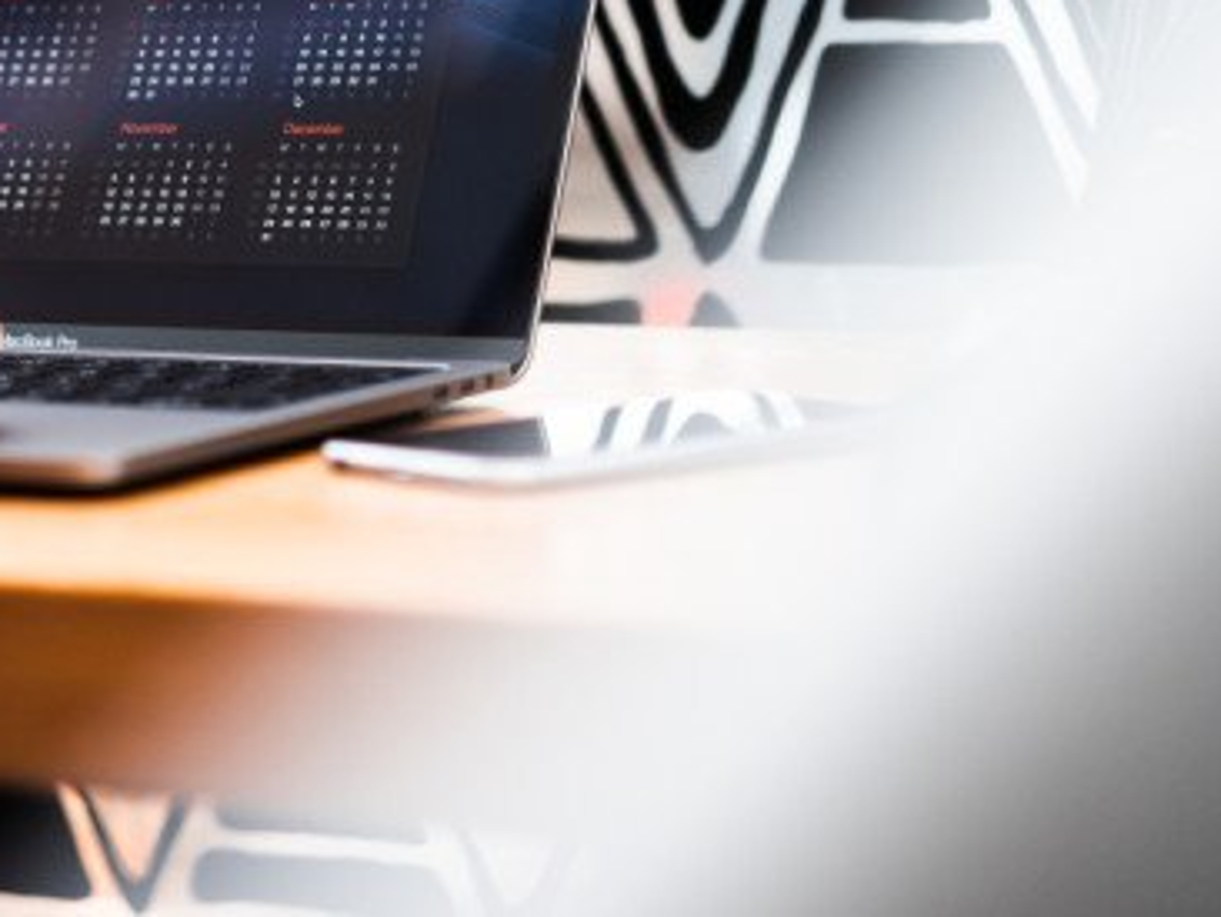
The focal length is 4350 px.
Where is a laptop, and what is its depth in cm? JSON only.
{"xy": [175, 41], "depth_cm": 141.3}
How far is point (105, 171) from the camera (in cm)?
139.6
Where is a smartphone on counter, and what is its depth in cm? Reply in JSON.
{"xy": [608, 438], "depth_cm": 119.5}
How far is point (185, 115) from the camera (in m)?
1.398
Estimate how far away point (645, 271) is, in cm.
159.2
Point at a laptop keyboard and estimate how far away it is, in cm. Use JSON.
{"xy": [165, 381], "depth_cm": 125.9}
